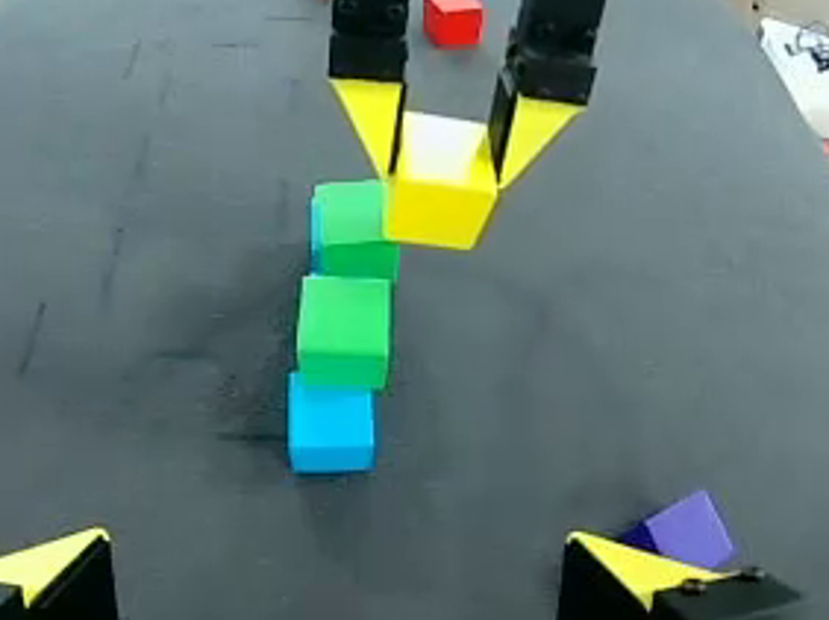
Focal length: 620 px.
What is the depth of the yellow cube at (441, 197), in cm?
20.2
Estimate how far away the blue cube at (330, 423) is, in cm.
21.9
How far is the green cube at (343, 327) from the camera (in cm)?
21.0
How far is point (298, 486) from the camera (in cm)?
23.6
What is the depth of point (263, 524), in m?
0.228
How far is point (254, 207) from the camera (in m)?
0.310
